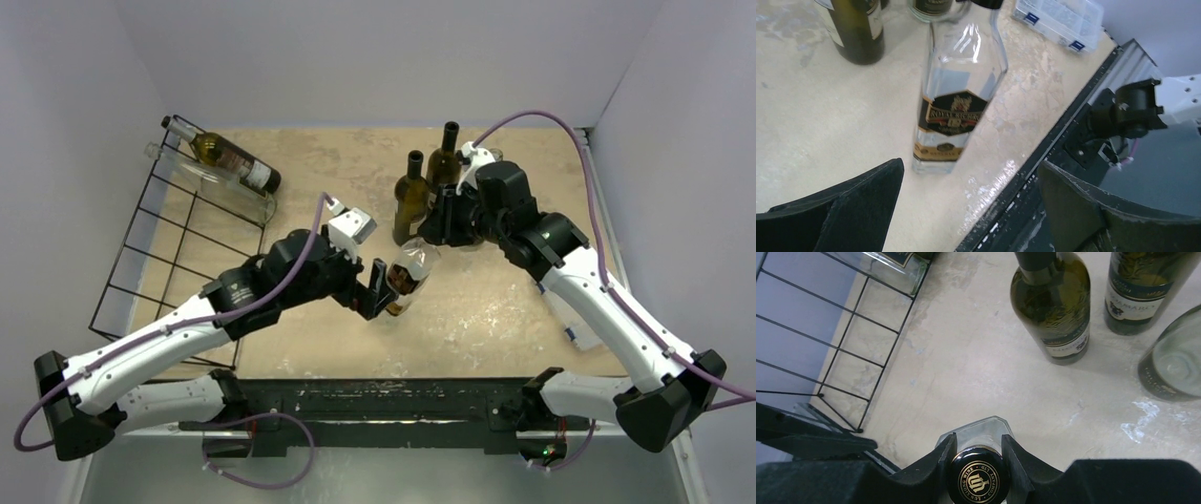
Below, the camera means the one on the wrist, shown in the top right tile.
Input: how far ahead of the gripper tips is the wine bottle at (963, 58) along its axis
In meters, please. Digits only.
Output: 0.07
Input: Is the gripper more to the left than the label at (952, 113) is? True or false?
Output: false
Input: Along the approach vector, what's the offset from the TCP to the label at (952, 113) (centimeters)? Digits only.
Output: 7
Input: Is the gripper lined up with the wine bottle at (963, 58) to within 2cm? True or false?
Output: false
